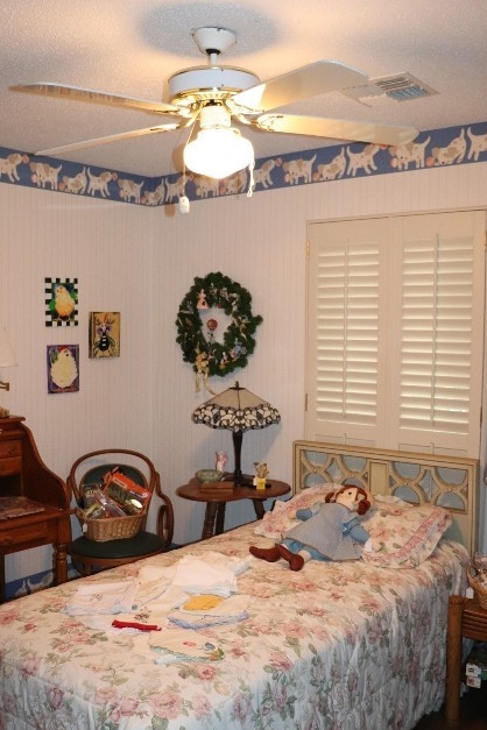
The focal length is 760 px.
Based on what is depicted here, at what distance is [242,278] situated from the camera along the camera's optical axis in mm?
4668

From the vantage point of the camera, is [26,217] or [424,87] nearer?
[424,87]

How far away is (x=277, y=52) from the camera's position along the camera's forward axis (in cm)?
272

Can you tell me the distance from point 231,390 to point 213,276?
2.56 feet

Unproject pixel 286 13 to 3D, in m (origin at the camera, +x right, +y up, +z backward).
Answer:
(0.13, 1.08, -2.37)

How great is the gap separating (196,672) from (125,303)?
313cm

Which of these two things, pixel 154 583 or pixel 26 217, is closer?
pixel 154 583

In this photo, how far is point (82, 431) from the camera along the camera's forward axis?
4.76 m

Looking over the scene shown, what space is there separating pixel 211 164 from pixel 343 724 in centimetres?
189

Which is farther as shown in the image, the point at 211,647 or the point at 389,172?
the point at 389,172

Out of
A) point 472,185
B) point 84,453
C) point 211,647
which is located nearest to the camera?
point 211,647

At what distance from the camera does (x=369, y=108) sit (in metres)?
3.41

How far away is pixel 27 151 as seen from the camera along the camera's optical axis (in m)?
4.31

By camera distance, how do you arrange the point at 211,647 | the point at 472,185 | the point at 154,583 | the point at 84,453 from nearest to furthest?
the point at 211,647, the point at 154,583, the point at 472,185, the point at 84,453

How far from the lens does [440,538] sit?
3548 millimetres

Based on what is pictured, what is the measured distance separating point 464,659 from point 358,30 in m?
2.61

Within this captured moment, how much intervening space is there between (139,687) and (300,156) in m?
3.13

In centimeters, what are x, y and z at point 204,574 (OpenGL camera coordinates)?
(-15, -83, -296)

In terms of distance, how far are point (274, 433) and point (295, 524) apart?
40.1 inches

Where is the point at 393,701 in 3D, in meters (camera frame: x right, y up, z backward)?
(0.57, -1.27, -2.82)

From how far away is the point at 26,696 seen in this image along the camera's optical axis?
2280 millimetres

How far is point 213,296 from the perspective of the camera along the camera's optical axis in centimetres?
473

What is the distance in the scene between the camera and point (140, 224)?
5082 mm
